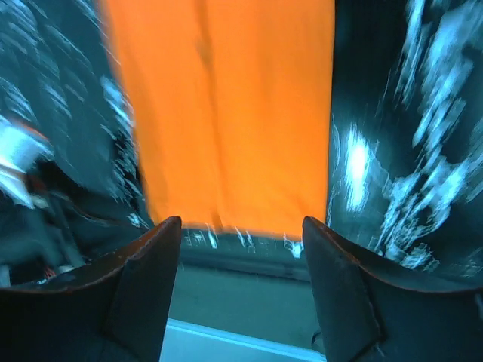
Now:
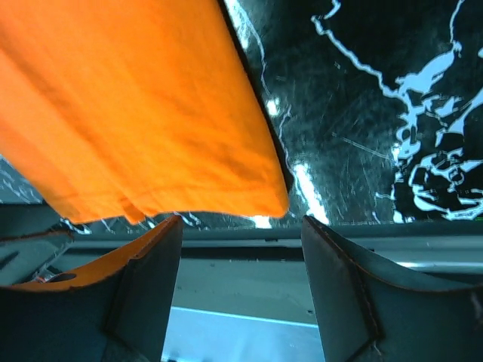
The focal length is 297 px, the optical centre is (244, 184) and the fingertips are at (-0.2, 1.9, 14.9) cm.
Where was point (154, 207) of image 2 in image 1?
[234, 222]
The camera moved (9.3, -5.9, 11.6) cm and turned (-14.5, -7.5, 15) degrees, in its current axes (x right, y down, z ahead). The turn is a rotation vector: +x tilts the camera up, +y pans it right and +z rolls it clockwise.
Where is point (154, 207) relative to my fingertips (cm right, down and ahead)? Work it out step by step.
Same point in image 1: (234, 222)
Lens distortion: small
Corrected for the turn = (234, 222) rotated by (14.5, 7.5, -15) degrees = (273, 143)
Disparity in x = 273 - 154 = 119 px
Pixels from centre = 273 - 244 = 29 px
Depth = (focal length * move right - pixels from centre * move ahead) / disparity = (297 * 9.3 - 29 * 11.6) / 119 = (2762.1 - 336.4) / 119 = 2425.7 / 119 = 20.4 cm
Right of the camera = (x - centre x) * depth / focal length = (154 - 244) * 20.4 / 297 = -6.2 cm
Down from the camera = (y - centre y) * depth / focal length = (207 - 184) * 20.4 / 297 = 1.6 cm
Offset = (right, down, depth) - fingertips = (-6.2, 1.6, 20.4) - (-0.2, 1.9, 14.9) = (-6.0, -0.3, 5.5) cm
Between the fingers? no
